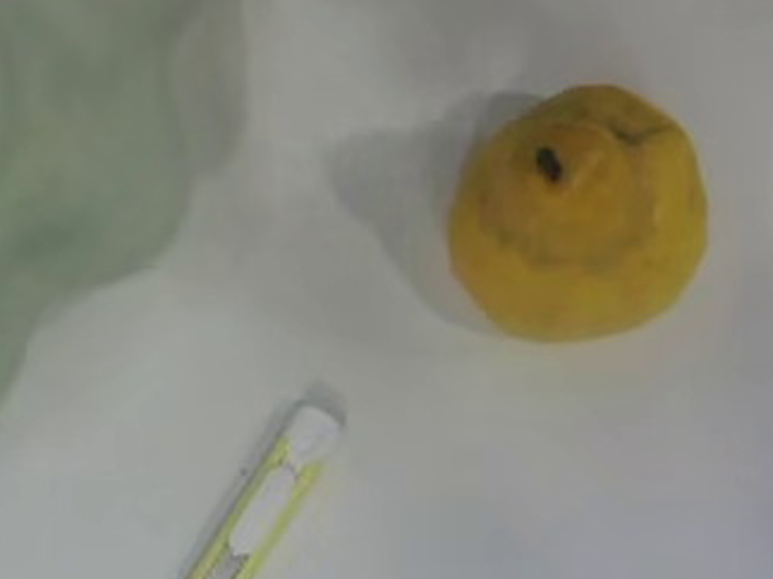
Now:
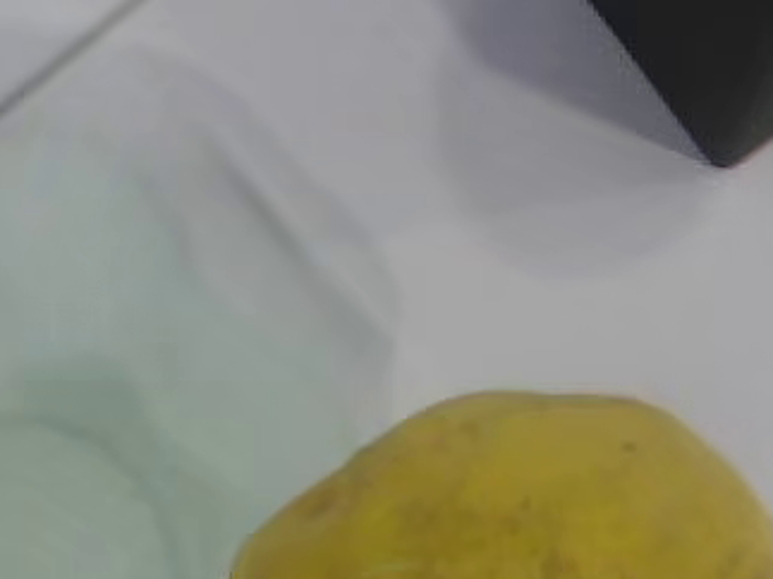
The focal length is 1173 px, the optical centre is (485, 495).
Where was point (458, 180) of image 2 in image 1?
out of view
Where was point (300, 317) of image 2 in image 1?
out of view
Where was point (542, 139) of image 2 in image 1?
out of view
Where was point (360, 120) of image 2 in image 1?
out of view
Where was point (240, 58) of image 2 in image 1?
out of view
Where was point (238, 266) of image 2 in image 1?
out of view
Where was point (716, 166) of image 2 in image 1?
out of view
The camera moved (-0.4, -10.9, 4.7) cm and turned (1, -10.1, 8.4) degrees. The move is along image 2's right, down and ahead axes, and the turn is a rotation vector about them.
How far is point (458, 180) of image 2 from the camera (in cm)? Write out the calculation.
Match in image 1: out of view, so can't triangulate
Depth by eye ≈ 31.9 cm
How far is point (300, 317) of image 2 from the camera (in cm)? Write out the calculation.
Match in image 1: out of view, so can't triangulate
Depth by eye ≈ 32.1 cm
